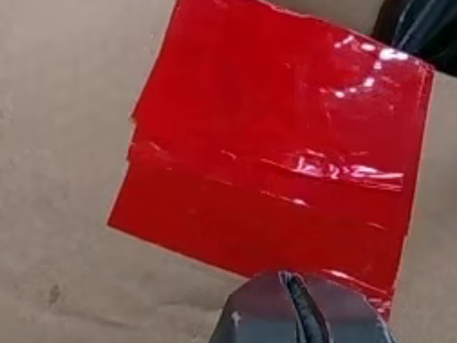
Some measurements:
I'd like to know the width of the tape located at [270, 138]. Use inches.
1.9 in

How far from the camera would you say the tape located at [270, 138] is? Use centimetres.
11.6 cm

